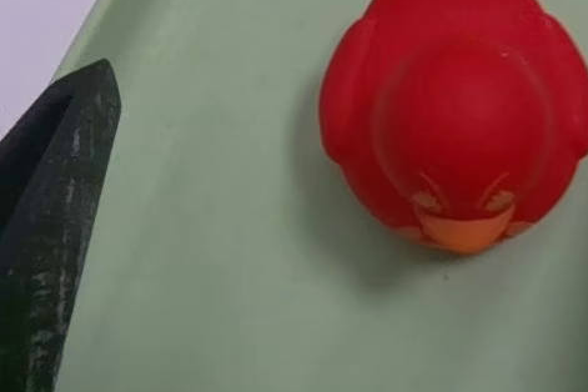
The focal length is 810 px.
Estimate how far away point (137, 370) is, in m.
0.14
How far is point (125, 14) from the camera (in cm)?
16.0
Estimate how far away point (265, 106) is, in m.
0.16
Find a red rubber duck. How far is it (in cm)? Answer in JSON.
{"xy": [458, 95], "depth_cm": 11.0}
